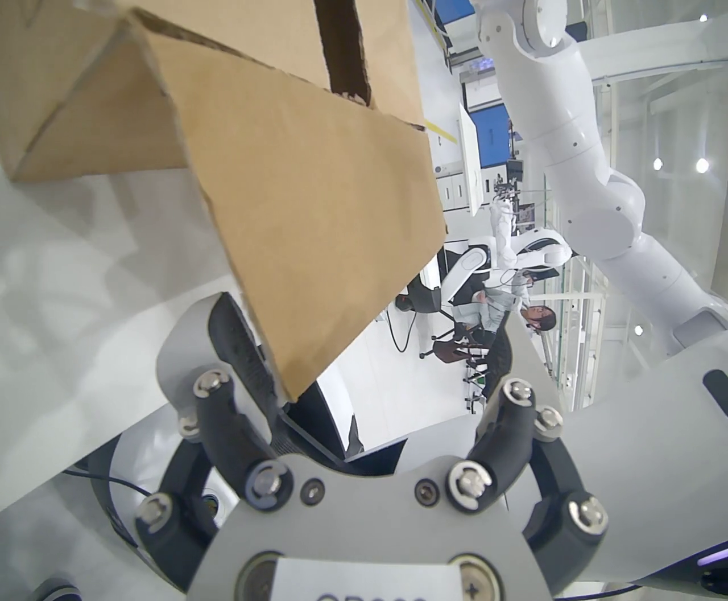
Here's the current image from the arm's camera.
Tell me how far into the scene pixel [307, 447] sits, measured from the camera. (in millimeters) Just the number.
648
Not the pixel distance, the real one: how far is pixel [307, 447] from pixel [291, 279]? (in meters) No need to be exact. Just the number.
0.66
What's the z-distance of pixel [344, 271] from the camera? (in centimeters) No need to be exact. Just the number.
14
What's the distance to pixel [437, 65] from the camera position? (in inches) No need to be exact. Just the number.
142
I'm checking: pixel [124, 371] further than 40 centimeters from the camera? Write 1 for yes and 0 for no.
0
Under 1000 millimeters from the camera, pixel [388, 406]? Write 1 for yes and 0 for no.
0
